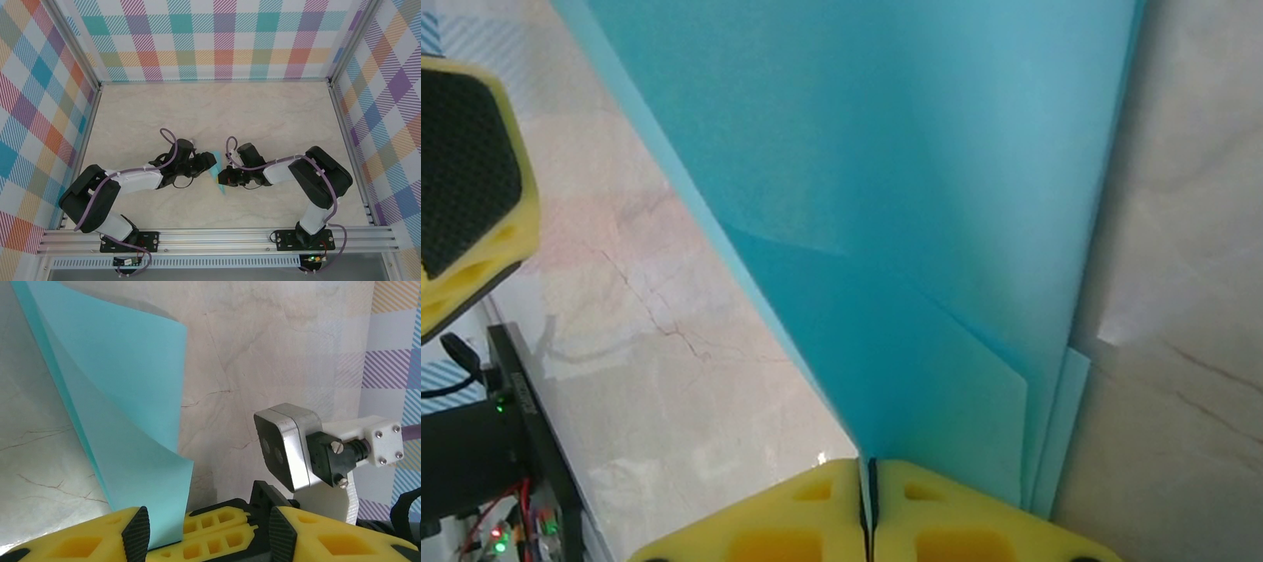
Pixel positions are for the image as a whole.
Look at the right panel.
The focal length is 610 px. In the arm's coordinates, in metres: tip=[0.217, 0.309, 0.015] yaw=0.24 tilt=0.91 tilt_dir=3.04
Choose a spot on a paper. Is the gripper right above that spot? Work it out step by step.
Paper: pixel (899, 153)
Where the gripper would land: (902, 477)
Gap right in the image ~ 0.006 m
Gap up in the image ~ 0.051 m
Image right, in the arm's axes = (cos(yaw), sin(yaw)) = (cos(0.24), sin(0.24)) = (0.971, 0.238)
Image up, in the arm's axes = (-sin(yaw), cos(yaw)) = (-0.238, 0.971)
Move = gap right * image right + gap up * image up = 0.006 * (0.971, 0.238) + 0.051 * (-0.238, 0.971) = (-0.006, 0.051) m
Goal = tip + move = (0.217, 0.309) + (-0.006, 0.051) = (0.211, 0.360) m
Distance to move = sqrt((-0.006)**2 + 0.051**2) = 0.051 m
Lined up (within 0.02 m)? 0.051 >= 0.02, so no
